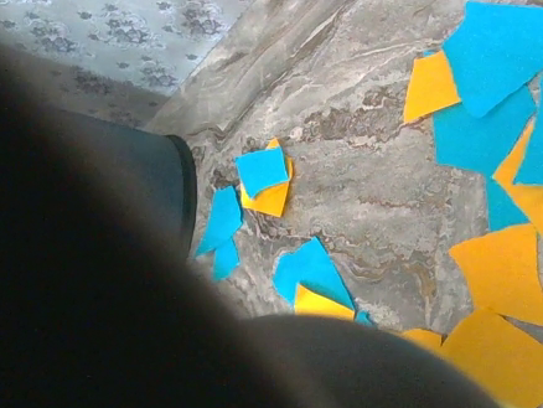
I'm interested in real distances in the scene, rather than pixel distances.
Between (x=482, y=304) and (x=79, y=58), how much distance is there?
1.787 ft

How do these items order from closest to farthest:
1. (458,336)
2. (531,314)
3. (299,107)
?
(531,314), (458,336), (299,107)

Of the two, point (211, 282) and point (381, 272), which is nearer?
point (381, 272)

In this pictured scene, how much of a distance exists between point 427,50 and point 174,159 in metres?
0.340

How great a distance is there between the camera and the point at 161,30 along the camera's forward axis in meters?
0.567

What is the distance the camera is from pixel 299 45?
448 millimetres

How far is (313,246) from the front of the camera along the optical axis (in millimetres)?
381

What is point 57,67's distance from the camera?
2.020 ft

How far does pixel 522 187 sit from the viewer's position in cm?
25.1

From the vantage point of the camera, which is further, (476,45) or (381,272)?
(381,272)

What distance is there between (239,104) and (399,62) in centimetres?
21.7

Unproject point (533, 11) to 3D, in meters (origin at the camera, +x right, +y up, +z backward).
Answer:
(0.147, 0.108, -0.261)

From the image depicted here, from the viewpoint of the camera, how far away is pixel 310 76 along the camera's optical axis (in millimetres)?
425

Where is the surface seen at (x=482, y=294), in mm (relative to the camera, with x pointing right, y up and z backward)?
(116, -50, -260)

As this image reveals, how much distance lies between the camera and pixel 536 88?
0.255 m

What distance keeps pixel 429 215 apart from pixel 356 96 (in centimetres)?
12.1

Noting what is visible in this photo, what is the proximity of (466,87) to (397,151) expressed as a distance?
0.064 metres

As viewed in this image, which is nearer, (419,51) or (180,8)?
(419,51)

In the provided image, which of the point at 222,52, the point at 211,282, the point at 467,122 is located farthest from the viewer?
the point at 222,52

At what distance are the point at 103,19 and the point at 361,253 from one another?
0.406 metres

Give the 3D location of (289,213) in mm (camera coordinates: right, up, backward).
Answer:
(16, -9, -416)

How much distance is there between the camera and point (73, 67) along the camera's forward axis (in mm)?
617

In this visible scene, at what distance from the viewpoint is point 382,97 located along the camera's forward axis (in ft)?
1.145
